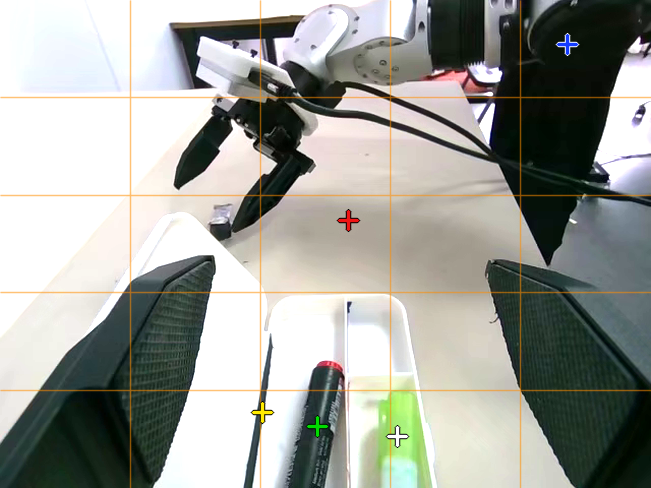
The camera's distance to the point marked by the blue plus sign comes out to 24.7 cm.
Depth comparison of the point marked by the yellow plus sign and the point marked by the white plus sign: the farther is the point marked by the yellow plus sign.
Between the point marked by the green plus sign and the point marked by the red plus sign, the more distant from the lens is the point marked by the red plus sign.
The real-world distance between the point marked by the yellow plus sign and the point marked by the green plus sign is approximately 3.6 cm.
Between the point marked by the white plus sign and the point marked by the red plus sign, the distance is 21.1 cm.
